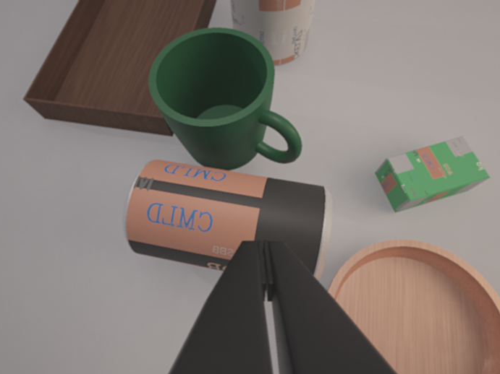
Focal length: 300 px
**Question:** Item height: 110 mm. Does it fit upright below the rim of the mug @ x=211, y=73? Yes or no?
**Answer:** No.

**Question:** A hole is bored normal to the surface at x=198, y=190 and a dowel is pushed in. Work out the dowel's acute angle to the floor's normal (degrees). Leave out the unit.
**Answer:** 9

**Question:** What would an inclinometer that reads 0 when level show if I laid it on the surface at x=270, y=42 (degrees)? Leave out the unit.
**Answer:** 90

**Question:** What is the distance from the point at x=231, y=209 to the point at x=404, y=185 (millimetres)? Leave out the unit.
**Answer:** 128

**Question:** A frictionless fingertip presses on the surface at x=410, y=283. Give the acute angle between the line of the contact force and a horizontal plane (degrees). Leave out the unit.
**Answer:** 90

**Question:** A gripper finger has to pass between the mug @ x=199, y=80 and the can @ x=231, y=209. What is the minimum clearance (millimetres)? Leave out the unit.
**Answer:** 12

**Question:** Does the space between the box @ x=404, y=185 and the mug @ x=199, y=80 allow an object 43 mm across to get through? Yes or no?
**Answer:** Yes.

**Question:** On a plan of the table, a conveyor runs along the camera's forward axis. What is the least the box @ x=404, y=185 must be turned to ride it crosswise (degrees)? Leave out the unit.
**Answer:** 17

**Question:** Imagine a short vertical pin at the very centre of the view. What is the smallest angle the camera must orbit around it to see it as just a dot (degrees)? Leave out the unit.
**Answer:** 23

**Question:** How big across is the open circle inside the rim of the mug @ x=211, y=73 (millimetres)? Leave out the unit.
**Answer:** 73

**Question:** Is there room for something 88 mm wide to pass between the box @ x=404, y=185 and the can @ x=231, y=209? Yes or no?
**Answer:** No.

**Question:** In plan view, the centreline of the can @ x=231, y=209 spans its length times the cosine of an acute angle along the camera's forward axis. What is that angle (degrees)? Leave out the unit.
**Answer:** 74

